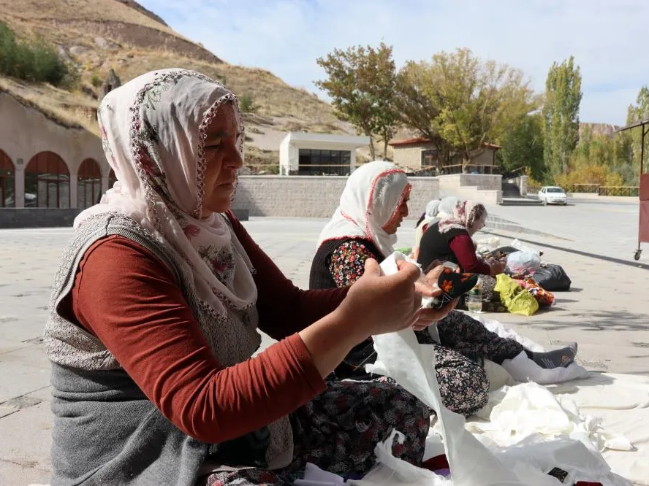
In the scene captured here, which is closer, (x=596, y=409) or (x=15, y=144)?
(x=596, y=409)

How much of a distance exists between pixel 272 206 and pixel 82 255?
31.7 m

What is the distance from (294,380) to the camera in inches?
48.4

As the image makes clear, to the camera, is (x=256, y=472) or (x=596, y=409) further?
(x=596, y=409)

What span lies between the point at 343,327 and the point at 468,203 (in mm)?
4614

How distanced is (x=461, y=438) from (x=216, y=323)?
0.79m

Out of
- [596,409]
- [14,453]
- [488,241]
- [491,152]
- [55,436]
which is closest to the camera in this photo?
[55,436]

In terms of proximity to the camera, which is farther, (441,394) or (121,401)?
(441,394)

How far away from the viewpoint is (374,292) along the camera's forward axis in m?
1.32

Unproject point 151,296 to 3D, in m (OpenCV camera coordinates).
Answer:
(-0.36, 0.11, 1.25)

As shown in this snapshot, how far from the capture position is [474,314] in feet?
18.7

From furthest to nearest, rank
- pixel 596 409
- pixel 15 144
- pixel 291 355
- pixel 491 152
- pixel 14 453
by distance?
pixel 491 152
pixel 15 144
pixel 596 409
pixel 14 453
pixel 291 355

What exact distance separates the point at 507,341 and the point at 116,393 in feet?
8.83

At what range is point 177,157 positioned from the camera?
1.47 metres

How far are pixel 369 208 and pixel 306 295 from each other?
50.8 inches

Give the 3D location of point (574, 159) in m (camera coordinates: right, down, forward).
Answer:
(19.98, -6.68, 48.86)

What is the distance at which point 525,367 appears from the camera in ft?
11.8

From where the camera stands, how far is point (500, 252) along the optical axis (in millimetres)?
7101

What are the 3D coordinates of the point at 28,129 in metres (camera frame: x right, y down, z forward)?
(-13.86, -5.33, 28.09)

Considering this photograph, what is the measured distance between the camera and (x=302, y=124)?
2415 inches

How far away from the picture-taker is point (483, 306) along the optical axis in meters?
6.01

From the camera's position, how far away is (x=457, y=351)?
3.37 meters

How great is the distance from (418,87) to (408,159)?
26.3ft
